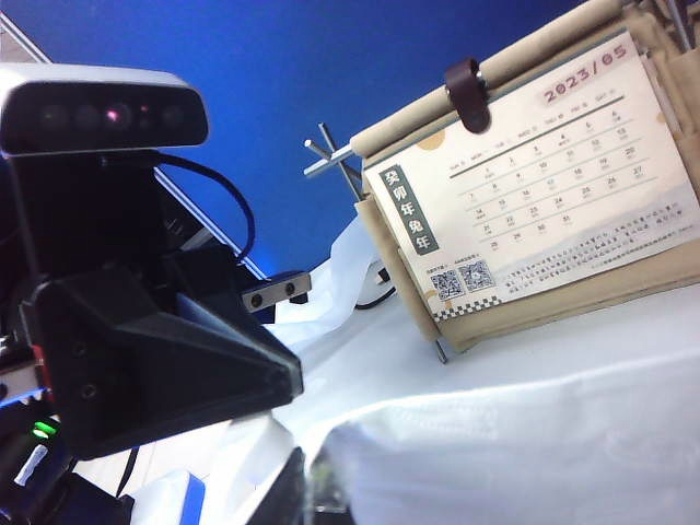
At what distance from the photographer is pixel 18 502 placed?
0.348 metres

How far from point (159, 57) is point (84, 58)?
6.6cm

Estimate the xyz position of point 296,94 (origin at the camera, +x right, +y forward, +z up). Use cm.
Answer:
(-5.6, 47.0, 15.7)

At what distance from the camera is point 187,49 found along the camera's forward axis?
1.468ft

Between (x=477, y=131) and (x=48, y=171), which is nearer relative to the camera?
(x=48, y=171)

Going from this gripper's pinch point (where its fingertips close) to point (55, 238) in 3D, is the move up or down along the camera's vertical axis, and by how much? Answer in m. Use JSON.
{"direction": "up", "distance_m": 0.045}

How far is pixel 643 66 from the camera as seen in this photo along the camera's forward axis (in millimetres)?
235

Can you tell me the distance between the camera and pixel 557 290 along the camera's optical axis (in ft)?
0.970

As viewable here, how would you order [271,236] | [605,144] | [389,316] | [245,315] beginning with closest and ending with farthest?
[245,315], [605,144], [389,316], [271,236]

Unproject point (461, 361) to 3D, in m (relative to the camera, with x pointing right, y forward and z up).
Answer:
(0.071, 0.337, -0.068)

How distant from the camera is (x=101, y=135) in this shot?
0.544ft

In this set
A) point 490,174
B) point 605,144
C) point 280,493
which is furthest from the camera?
point 490,174

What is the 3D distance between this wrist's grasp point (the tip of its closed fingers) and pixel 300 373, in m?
0.042

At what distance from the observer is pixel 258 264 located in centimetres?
56.7

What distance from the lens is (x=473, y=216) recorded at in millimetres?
298

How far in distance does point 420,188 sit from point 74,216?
0.194 meters

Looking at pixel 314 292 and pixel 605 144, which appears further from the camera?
pixel 314 292

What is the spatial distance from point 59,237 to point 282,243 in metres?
0.380

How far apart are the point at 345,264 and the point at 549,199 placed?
0.770 feet

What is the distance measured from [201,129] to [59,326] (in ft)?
0.279

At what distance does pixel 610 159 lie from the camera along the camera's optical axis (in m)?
0.255

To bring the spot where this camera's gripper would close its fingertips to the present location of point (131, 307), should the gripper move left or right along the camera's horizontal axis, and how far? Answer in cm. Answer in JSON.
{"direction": "left", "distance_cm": 6.2}

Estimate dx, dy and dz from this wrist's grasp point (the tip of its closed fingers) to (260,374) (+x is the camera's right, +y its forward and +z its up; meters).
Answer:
(-0.017, 0.040, 0.006)

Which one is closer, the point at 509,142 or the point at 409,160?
the point at 509,142

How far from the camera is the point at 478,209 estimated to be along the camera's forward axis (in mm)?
296

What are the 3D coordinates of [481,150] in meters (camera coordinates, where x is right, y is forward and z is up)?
(0.071, 0.282, 0.063)

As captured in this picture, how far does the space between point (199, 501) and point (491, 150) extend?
383 mm
